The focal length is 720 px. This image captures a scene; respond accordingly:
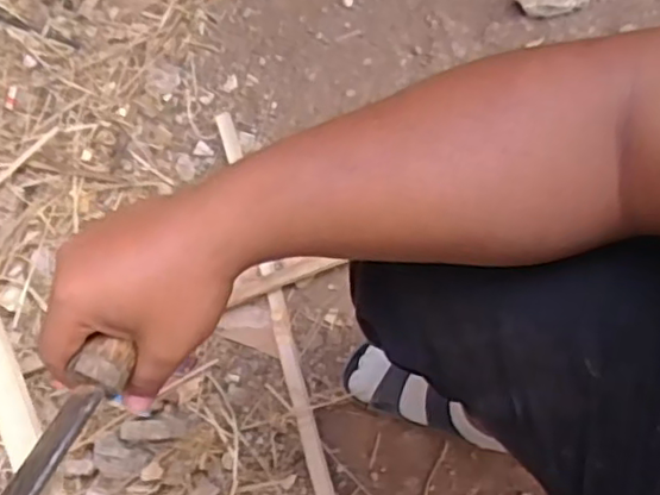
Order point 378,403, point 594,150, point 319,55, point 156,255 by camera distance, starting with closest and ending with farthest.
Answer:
point 594,150 < point 156,255 < point 378,403 < point 319,55

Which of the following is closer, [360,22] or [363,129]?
[363,129]

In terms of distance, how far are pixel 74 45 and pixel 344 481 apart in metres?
0.73

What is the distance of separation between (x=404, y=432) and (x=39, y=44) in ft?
2.48

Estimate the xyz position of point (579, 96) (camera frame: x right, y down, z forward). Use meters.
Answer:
(0.119, -0.071, 0.344)

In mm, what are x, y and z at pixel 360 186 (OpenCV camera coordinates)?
(16, -30, 365)

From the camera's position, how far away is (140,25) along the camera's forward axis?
1097 mm

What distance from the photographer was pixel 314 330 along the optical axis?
2.890 ft

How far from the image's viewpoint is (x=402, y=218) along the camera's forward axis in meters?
0.36

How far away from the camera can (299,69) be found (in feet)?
3.40

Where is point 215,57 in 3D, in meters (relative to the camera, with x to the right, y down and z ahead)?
(-0.160, -0.268, 1.075)

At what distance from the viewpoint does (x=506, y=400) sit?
439 mm

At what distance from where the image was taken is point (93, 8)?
1.11 metres

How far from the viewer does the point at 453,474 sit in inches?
31.62

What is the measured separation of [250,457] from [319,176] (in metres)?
0.54

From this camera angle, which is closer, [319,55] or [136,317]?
[136,317]

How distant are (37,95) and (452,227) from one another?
84.3 centimetres

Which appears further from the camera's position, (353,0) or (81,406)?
(353,0)

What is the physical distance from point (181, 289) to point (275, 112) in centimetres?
66.7

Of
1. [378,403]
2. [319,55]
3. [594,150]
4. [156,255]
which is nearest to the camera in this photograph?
[594,150]

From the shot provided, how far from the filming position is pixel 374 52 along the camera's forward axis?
1.04 meters

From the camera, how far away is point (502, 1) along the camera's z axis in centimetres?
102.1

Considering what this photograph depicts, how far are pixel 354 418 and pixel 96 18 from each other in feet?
2.29
